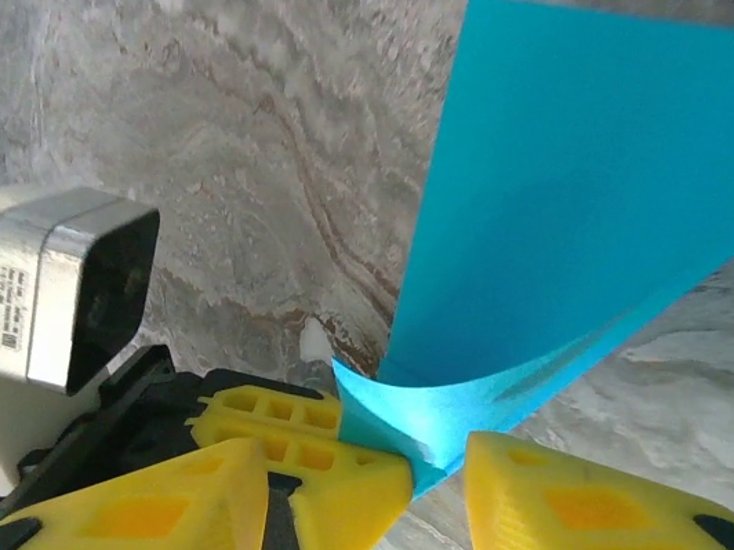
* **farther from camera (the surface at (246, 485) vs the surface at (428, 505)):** The surface at (428, 505).
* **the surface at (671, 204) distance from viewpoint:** 0.103m.
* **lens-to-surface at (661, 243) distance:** 0.105m.
